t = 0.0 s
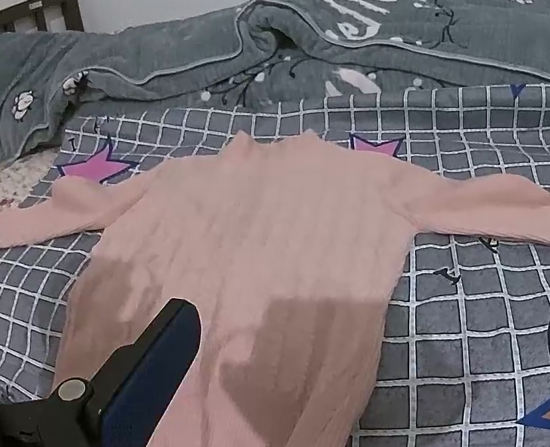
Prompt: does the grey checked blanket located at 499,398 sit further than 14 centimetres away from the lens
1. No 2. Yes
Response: 2

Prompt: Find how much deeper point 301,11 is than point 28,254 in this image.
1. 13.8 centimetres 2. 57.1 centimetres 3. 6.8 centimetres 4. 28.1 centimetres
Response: 1

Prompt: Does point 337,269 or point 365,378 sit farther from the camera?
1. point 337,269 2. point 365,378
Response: 1

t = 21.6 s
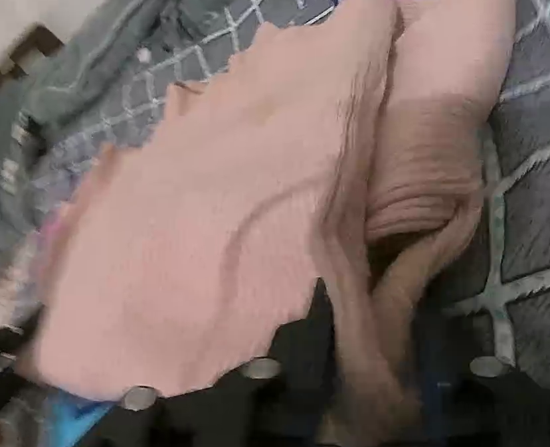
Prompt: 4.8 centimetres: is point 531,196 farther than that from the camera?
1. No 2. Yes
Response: 2

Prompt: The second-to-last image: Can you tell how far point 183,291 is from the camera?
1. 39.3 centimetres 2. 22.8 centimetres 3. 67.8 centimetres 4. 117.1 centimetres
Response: 1

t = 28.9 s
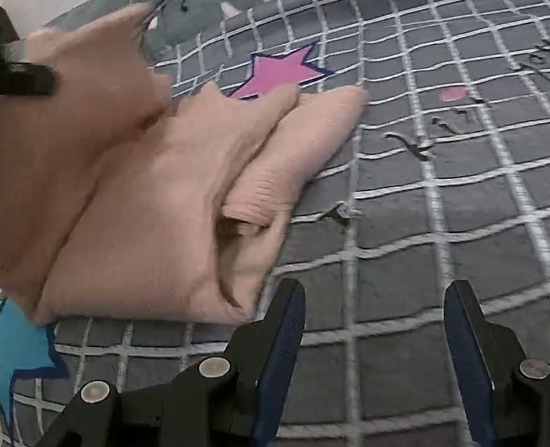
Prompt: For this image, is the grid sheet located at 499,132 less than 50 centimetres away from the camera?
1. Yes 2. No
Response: 1

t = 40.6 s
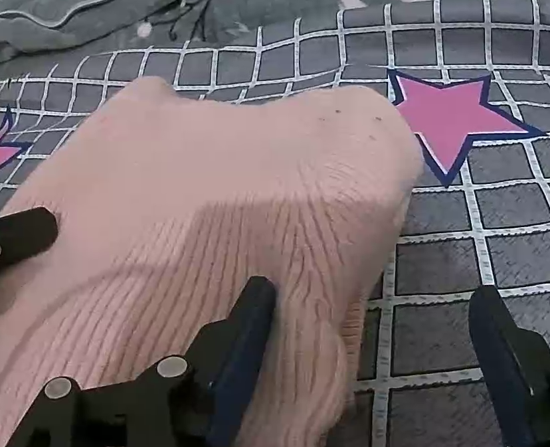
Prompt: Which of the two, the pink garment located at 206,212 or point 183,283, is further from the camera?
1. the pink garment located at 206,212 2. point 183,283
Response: 1

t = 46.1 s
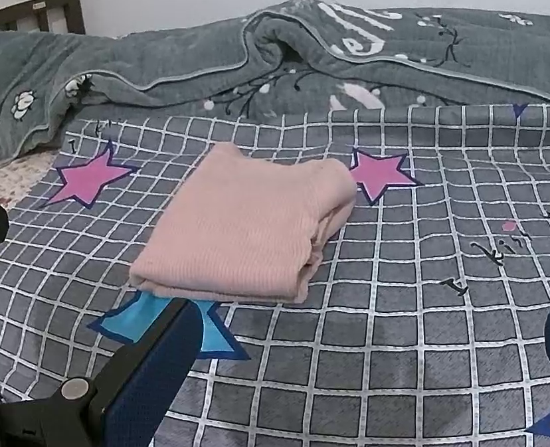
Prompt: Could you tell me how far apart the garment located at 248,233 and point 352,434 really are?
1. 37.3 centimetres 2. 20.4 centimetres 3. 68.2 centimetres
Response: 2

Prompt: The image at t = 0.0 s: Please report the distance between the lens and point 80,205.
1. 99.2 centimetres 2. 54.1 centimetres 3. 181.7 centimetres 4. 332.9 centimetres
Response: 2

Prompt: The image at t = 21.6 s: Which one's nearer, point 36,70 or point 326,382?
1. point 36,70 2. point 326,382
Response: 2

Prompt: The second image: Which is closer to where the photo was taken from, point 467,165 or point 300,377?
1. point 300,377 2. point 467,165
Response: 1

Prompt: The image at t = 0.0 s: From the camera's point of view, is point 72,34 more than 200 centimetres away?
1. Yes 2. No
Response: 2

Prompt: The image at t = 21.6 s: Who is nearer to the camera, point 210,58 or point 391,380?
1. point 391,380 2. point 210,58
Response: 1

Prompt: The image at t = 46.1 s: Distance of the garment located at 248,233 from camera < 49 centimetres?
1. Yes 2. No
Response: 1

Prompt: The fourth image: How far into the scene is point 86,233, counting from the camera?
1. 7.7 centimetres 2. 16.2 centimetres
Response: 2

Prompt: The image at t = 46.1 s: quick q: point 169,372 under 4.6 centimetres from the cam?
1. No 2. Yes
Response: 1

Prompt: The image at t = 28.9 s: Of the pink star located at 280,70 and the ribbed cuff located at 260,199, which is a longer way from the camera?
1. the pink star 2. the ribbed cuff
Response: 1

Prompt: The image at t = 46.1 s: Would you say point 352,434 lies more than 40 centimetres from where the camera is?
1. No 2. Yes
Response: 1

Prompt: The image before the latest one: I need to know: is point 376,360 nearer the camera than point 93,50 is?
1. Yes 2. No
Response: 1

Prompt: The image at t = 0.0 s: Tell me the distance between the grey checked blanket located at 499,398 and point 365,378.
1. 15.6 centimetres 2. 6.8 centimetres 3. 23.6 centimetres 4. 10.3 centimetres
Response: 4

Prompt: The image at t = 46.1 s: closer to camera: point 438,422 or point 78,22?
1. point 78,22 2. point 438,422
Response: 2

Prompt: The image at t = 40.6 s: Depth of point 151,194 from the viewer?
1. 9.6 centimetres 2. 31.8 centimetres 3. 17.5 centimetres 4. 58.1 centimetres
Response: 3

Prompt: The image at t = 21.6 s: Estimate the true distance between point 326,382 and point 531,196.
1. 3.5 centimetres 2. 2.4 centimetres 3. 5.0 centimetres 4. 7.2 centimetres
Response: 4

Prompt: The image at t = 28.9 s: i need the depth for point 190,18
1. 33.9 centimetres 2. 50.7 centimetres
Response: 2

